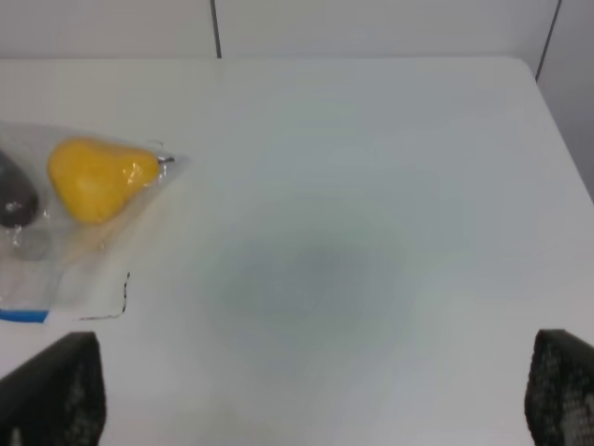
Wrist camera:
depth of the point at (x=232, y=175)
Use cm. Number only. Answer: 56.3
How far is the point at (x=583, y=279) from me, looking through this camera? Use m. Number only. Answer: 0.460
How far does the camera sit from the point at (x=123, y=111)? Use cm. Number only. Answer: 64.8
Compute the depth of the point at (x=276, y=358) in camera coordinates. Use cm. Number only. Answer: 42.1
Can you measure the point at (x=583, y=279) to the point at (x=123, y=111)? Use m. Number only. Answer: 0.500
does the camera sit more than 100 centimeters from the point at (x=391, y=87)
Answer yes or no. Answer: No
